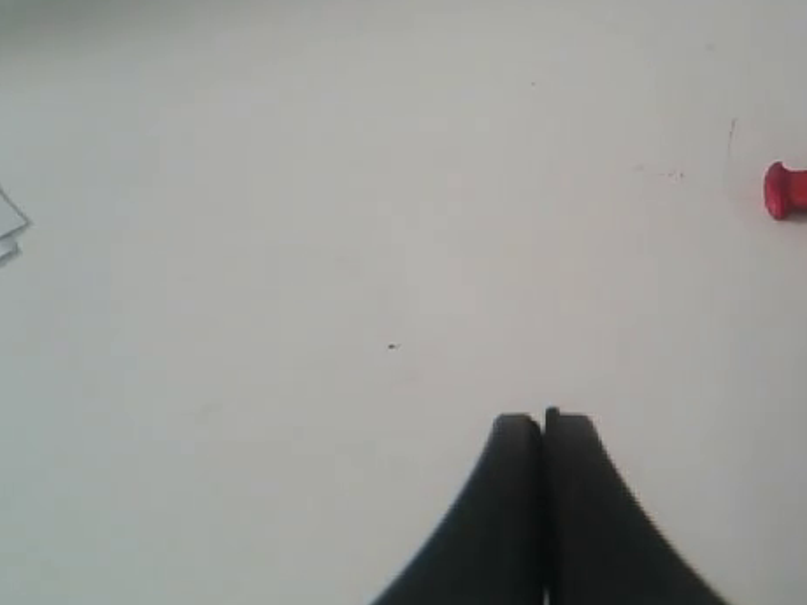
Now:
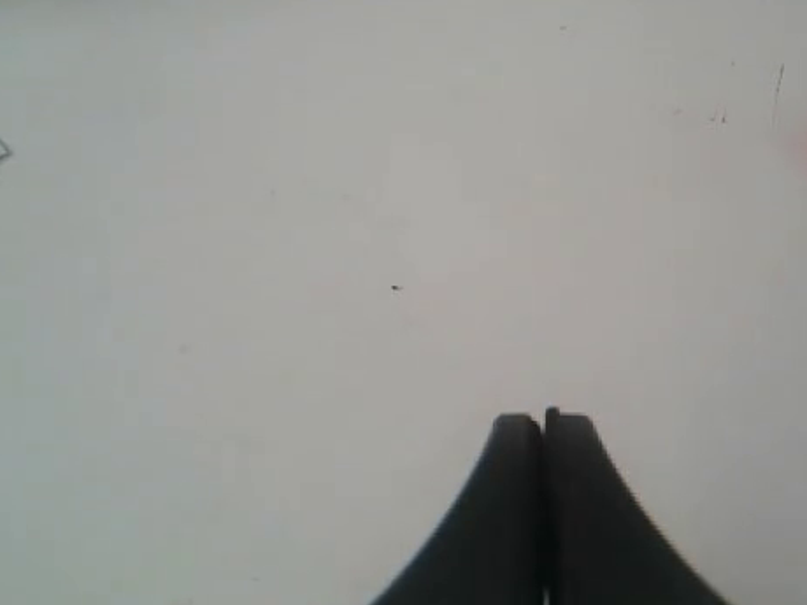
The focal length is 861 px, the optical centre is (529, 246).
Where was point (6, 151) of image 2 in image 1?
[25, 221]
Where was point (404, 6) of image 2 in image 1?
[386, 64]
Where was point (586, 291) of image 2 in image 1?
[562, 346]
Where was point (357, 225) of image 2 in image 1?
[353, 287]
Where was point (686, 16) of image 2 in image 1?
[647, 70]
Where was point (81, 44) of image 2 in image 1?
[84, 110]
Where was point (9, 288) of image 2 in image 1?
[41, 358]
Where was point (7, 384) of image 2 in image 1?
[48, 450]
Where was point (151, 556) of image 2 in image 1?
out of view
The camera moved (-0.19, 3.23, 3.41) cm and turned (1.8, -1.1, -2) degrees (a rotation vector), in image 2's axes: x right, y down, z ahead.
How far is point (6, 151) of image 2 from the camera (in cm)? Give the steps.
Match in image 1: (25, 221)
Lens distortion: small
Corrected for the turn = (25, 221) rotated by (-1.8, 1.1, 2) degrees = (48, 231)
Shift in y = 231 - 151 = 80 px
Pixels from centre = 231 - 246 = -15 px
Depth = (focal length × move down - pixels from centre × move ahead) / shift = (861 × 3.23 - (-15) × 3.41) / 80 = (2781.03 - (-51.15)) / 80 = 2832.18 / 80 = 35.4 cm
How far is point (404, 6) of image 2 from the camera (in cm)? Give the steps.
Match in image 1: (386, 64)
Lens distortion: small
Corrected for the turn = (386, 64) rotated by (-1.8, 1.1, 2) degrees = (410, 88)
Shift in y = 88 - 6 = 82 px
Pixels from centre = 88 - 246 = -158 px
Depth = (focal length × move down - pixels from centre × move ahead) / shift = (861 × 3.23 - (-158) × 3.41) / 82 = (2781.03 - (-538.78)) / 82 = 3319.81 / 82 = 40.5 cm
